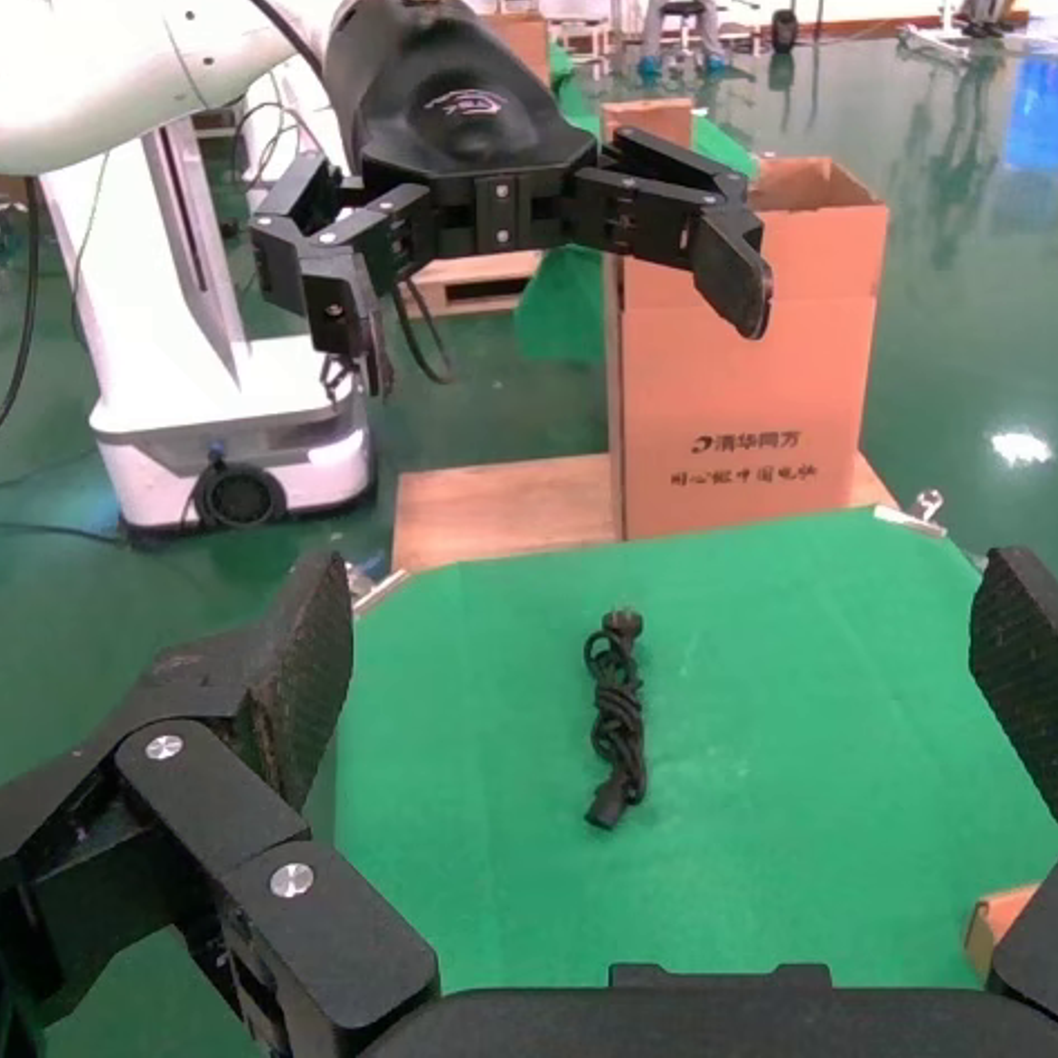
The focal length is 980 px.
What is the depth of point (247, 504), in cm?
239.7
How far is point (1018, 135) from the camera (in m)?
4.397
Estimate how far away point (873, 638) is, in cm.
85.5
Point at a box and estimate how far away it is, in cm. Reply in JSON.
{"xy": [741, 410], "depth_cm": 158.9}
